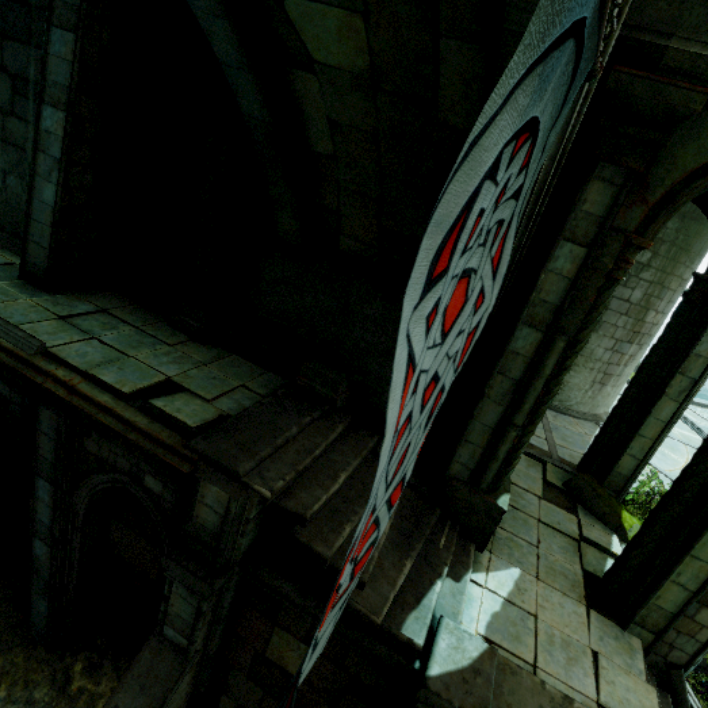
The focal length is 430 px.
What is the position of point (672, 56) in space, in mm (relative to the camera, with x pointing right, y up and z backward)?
(3406, 3180, -4531)

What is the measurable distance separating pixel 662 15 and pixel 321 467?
267 inches

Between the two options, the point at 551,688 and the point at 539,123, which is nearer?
the point at 539,123

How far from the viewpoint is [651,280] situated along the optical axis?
41.1 ft

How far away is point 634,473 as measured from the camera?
9.43 m

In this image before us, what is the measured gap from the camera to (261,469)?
560cm

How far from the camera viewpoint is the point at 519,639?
5691 mm

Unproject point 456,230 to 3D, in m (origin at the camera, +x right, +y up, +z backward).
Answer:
(0.37, 0.44, -1.53)

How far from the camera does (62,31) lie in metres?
7.06

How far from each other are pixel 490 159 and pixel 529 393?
5.28 meters

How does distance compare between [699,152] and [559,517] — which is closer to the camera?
[699,152]

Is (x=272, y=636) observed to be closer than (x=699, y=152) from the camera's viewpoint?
No

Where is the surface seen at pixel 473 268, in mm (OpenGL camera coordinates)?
(604, 429, -2166)

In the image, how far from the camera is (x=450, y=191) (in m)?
1.35

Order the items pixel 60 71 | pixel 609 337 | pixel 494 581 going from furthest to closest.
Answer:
pixel 609 337
pixel 60 71
pixel 494 581

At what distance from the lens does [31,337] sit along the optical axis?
6.52 meters

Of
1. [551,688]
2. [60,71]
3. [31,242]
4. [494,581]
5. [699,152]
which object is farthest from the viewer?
[31,242]

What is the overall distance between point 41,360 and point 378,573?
18.0 ft

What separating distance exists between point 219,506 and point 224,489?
243mm

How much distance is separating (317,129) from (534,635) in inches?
288

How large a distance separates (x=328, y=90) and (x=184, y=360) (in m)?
4.78

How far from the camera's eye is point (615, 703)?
5.22 metres

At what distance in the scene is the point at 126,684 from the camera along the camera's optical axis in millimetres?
5773
